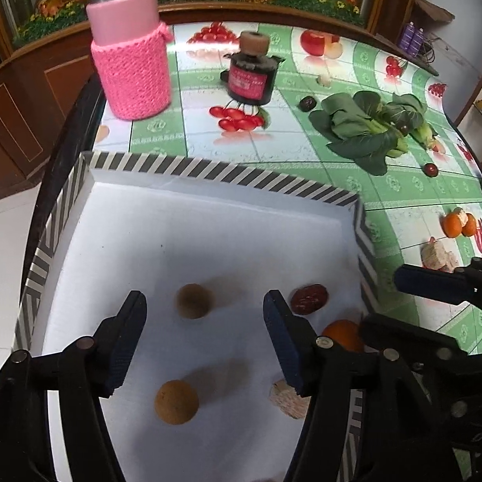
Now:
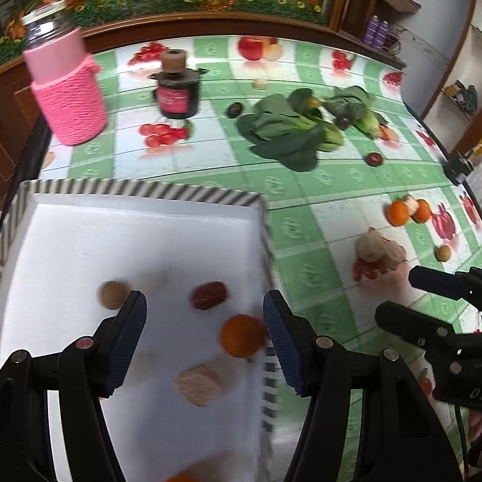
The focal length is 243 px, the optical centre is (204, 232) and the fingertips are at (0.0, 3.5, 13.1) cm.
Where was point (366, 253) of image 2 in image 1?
[430, 261]
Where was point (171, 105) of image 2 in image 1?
[247, 89]
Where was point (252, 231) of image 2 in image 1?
[348, 233]
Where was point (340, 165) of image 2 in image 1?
[404, 173]
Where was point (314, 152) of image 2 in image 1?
[384, 157]
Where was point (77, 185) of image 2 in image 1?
[155, 162]
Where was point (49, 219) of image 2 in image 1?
[109, 201]
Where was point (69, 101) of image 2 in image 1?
[138, 68]
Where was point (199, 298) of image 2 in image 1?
[297, 302]
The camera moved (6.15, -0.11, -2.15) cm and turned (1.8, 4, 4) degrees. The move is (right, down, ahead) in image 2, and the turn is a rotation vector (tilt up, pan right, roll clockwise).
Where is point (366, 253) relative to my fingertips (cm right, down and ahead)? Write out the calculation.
Same point in image 1: (430, 261)
Lens distortion: too large to triangulate
Depth ~ 19.8 cm
Right of the camera ~ 15.8 cm
Down from the camera ~ 2.0 cm
From the fingertips = (right, down, depth) - fingertips = (15.8, 2.0, 19.8) - (0.0, 3.5, 13.1) = (15.8, -1.5, 6.7) cm
If I closed now, would that point be between the fingertips? no
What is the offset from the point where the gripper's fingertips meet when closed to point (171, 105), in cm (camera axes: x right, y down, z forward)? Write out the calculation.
Same point in image 1: (247, 89)
Lens distortion: too large to triangulate
Depth ~ 27.4 cm
Right of the camera ~ -4.1 cm
Down from the camera ~ -16.0 cm
From the fingertips = (right, down, depth) - fingertips = (-4.1, -16.0, 27.4) - (0.0, 3.5, 13.1) = (-4.1, -19.5, 14.3) cm
If I closed now, would that point be between the fingertips? no
